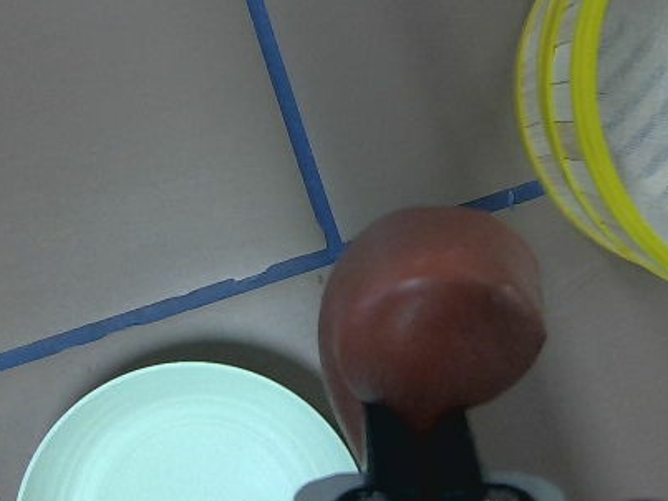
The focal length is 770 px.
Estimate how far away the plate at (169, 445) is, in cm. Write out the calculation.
Physical span ~ 17.5 cm
Opposite edges: (20, 489), (329, 426)
Span in pixels = sqrt((329 - 20)**2 + (489 - 426)**2) = 315 px
Distance from the camera = focal length * physical span / span in pixels = 770 * 17.5 / 315 = 42.8 cm
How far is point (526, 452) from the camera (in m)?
0.451
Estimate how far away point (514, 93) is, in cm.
45.2
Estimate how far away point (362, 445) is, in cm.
15.8
